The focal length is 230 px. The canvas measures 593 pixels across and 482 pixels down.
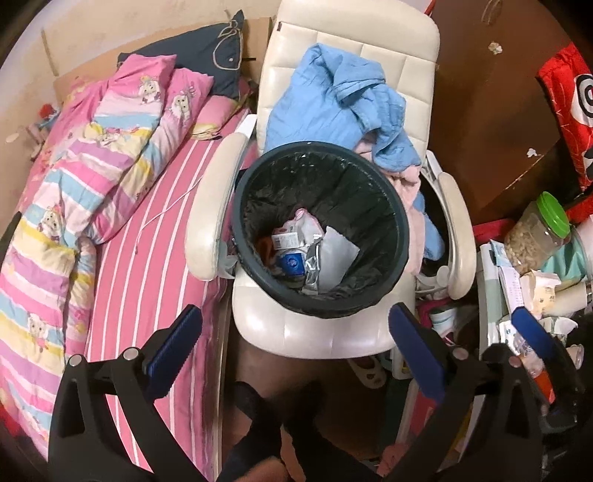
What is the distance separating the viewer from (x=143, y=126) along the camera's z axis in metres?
0.552

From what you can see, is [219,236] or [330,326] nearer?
[219,236]

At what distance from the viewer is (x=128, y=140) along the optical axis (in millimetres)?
532

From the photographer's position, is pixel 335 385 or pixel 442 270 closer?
pixel 442 270

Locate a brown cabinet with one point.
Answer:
(493,111)

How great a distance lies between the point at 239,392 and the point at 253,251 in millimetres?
859

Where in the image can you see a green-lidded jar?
(537, 234)

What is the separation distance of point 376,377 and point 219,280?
809mm

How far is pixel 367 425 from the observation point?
2.640 ft

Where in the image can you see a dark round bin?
(402,237)

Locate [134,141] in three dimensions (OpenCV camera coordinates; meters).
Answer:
(-0.504, -0.313, 0.536)

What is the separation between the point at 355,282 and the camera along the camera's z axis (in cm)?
36.7

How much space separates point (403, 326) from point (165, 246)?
624 mm

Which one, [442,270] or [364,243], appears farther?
[442,270]

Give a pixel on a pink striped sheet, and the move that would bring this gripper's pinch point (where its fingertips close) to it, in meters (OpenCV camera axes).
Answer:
(148, 267), offset (-0.404, 0.038, 0.405)

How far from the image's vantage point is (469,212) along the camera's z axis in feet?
1.592

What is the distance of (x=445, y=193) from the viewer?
0.481 m

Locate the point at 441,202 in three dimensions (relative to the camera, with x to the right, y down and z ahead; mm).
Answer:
(379, -100, 497)

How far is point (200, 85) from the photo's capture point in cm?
61.0

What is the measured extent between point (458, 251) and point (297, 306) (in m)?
0.411

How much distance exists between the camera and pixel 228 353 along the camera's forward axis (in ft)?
2.953

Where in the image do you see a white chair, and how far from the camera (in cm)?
(297, 334), 53.2 cm
